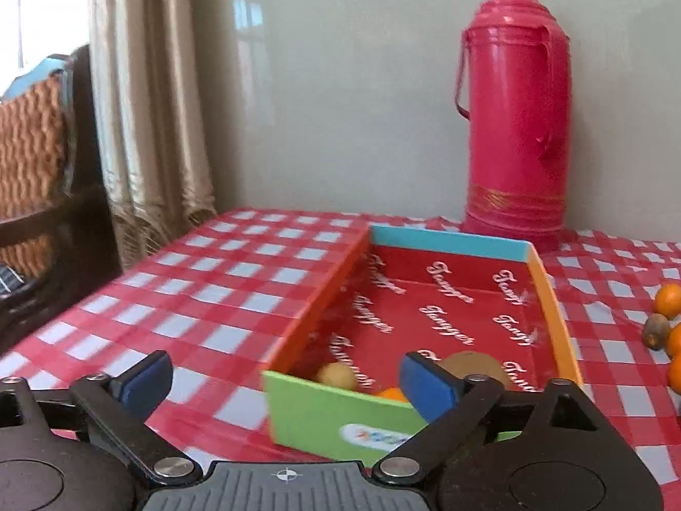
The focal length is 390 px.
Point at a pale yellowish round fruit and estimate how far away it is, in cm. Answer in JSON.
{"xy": [335, 375], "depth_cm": 22.5}
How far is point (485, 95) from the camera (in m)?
0.390
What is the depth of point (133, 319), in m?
0.352
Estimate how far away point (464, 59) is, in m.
0.414
